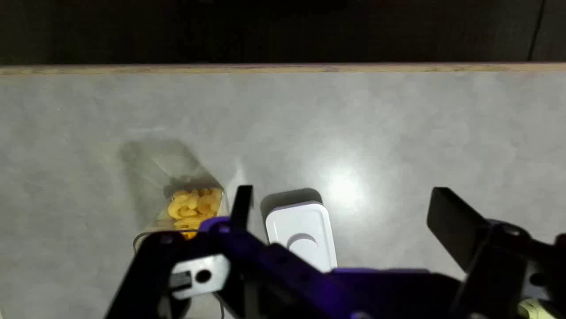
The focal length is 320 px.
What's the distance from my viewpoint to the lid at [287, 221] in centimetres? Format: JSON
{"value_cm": 54.3}
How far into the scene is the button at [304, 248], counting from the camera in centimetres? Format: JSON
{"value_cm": 55.4}
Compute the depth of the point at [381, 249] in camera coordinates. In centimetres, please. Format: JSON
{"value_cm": 59.7}
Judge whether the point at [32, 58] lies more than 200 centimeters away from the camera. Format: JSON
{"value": false}
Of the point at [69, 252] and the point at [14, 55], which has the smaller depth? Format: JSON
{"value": "point at [69, 252]"}
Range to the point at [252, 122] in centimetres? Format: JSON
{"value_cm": 51.0}
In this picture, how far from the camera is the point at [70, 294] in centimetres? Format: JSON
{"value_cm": 61.4}
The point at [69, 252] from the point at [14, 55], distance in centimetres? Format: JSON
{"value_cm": 104.7}
